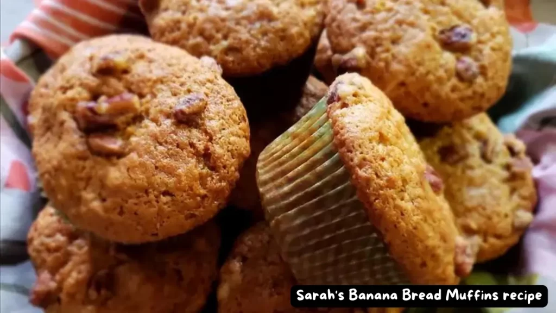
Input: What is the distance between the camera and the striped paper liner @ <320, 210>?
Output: 26.9 centimeters.
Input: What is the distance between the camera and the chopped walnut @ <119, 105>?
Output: 27.2 centimeters.
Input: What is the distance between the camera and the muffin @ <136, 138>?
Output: 27.0 centimeters.
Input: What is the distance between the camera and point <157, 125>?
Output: 27.2 centimeters.
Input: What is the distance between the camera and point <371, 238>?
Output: 26.0 centimeters.
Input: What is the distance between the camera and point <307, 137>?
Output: 27.1 centimeters.
